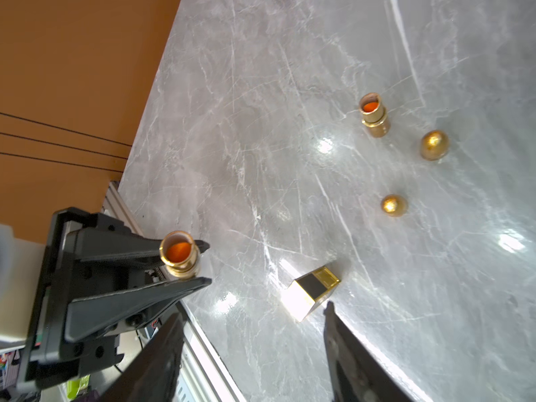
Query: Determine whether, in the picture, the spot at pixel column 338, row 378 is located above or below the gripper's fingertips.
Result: below
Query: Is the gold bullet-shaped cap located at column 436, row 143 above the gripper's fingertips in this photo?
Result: yes
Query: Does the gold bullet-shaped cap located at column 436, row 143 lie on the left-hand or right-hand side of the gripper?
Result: right
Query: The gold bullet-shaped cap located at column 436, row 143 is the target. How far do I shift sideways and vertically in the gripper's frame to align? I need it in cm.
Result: 13.5 to the right / 4.6 up
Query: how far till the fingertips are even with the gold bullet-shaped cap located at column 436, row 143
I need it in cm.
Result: 10.6
